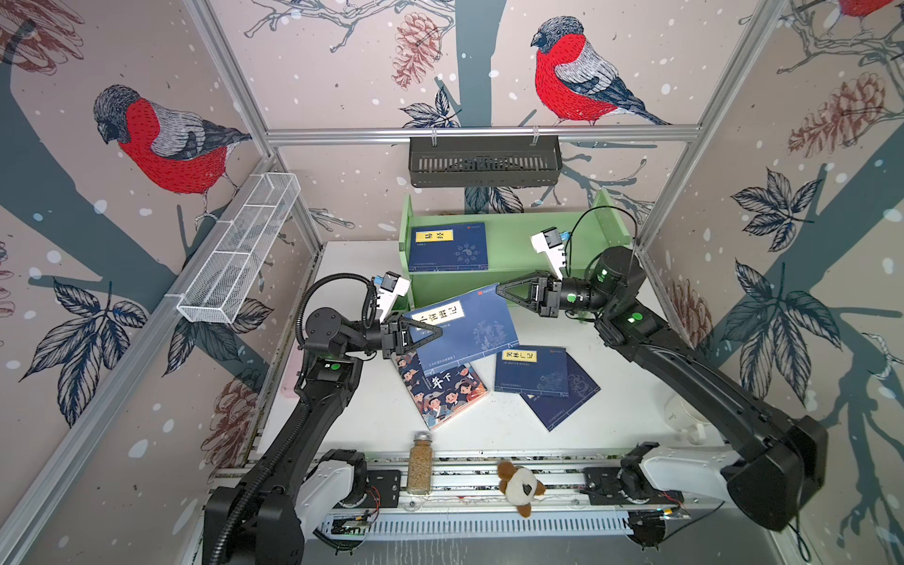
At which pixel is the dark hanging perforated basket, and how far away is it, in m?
(452, 161), 1.077 m
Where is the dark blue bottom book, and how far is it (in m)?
(552, 410), 0.845 m
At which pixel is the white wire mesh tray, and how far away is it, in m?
(238, 263), 0.763 m
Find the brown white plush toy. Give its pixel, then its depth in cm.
(515, 481), 73.2 cm
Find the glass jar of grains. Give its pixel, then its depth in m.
(421, 460), 0.740 m
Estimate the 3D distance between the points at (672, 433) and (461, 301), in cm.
63.8
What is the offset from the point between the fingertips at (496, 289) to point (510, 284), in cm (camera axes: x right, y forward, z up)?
2.3, -1.1, 1.0
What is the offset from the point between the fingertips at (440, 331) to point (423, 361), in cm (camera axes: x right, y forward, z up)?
-3.3, -0.4, -5.4
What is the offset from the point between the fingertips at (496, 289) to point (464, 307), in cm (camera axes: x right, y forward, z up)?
-5.6, 0.8, -3.3
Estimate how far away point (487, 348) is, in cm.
62.6
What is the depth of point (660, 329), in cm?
52.8
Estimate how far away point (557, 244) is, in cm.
57.6
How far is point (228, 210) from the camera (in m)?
0.80
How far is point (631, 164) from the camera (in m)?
1.04
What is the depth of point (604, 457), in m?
0.81
